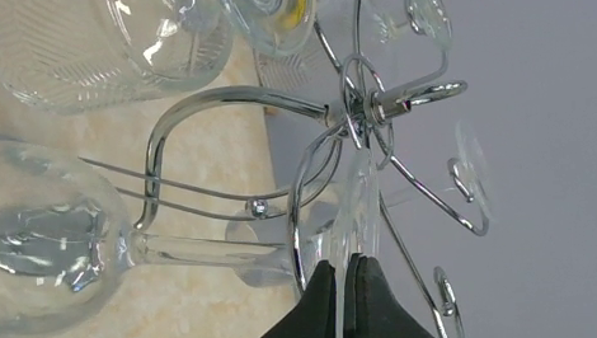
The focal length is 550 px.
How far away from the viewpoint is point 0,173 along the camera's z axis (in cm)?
43.8

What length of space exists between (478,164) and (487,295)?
0.552 ft

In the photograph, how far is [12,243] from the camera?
42.4 centimetres

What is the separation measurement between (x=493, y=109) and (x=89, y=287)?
0.506 meters

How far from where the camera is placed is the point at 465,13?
714 mm

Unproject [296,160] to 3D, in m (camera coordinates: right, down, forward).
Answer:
(-0.001, -0.012, 0.844)

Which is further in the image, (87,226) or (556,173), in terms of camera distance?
(556,173)

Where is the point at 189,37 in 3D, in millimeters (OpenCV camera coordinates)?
(-37, -46, 199)

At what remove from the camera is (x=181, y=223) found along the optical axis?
60.3cm

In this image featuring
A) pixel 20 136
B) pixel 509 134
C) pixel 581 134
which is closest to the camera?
pixel 20 136

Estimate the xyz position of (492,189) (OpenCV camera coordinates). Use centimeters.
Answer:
(24.7, 2.7, 68.1)

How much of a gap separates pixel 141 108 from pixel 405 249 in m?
0.375

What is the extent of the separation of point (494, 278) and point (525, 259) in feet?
0.150

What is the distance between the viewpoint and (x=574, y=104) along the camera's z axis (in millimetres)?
634

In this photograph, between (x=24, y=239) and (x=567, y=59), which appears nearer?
(x=24, y=239)

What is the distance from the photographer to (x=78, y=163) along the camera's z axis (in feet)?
1.660

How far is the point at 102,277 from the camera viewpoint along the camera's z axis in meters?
0.489

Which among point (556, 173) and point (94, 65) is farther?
point (556, 173)

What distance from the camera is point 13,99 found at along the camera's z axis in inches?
18.78

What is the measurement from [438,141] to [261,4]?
1.883 ft

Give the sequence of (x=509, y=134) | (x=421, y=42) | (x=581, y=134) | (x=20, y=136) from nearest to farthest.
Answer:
(x=20, y=136) → (x=581, y=134) → (x=509, y=134) → (x=421, y=42)

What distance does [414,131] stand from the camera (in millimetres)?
742

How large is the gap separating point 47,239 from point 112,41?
30.1cm
